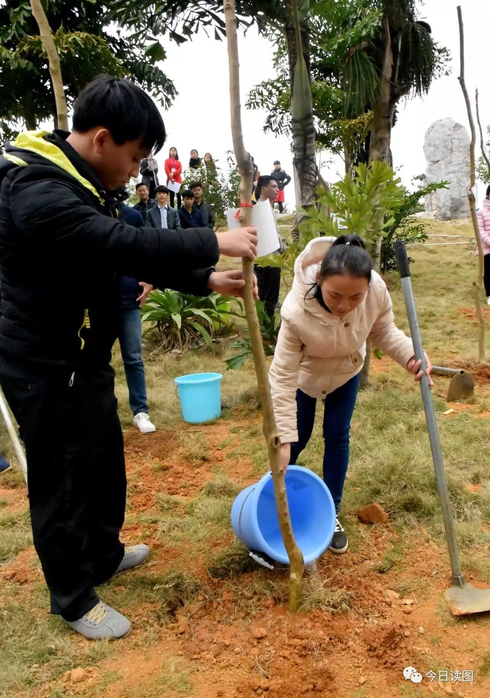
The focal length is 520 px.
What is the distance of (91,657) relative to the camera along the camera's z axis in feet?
5.61

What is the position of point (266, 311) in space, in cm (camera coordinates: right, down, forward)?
(25, -44, 612)

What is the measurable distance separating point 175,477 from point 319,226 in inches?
72.3

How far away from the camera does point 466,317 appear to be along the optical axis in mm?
7223

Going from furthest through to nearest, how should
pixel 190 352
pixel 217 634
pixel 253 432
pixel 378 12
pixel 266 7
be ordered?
pixel 378 12 > pixel 190 352 > pixel 266 7 > pixel 253 432 > pixel 217 634

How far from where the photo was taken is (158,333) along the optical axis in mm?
6262

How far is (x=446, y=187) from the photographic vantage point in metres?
6.87

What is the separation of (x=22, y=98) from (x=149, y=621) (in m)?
11.4

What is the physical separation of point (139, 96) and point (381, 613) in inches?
73.8

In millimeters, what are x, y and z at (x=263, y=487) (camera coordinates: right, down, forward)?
(69, 523, 1970)

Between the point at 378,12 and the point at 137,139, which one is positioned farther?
the point at 378,12

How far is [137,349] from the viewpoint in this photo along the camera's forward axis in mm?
3729

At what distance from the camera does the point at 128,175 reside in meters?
1.63

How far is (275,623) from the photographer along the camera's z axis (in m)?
1.81

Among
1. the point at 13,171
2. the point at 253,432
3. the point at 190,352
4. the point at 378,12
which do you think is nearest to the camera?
the point at 13,171

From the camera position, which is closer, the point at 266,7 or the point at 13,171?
the point at 13,171

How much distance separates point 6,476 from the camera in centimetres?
327

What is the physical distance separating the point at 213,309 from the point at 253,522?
456 cm

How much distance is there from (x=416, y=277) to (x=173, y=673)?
380 inches

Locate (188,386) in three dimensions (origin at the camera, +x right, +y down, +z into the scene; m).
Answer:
(-0.44, 0.29, 4.00)

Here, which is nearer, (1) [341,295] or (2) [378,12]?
(1) [341,295]

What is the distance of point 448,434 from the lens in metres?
3.35

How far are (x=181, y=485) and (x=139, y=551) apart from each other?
805 millimetres
